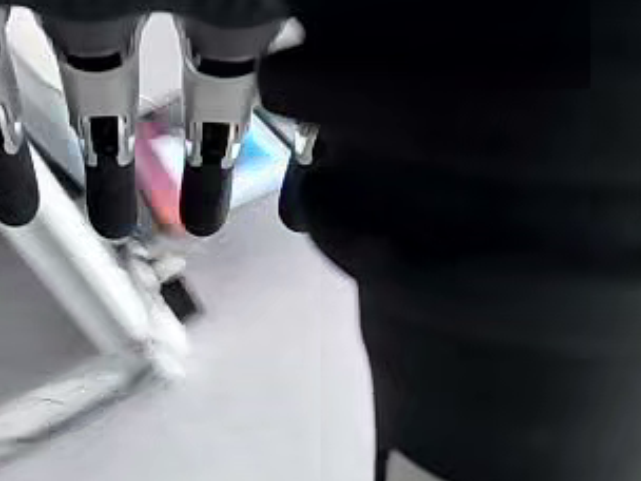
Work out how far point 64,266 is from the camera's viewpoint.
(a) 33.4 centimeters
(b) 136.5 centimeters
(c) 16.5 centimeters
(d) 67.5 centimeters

d

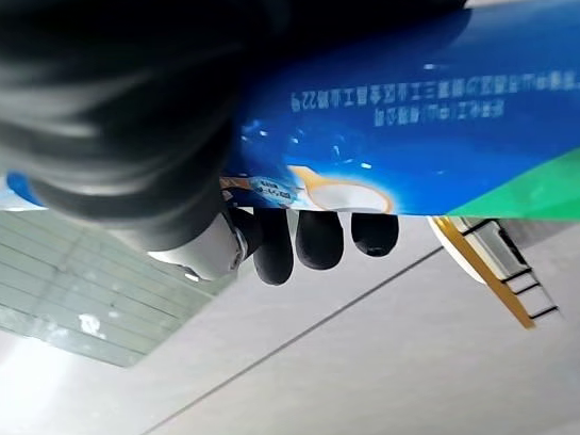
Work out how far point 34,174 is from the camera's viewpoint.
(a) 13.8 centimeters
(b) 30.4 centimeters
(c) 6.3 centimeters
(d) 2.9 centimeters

c

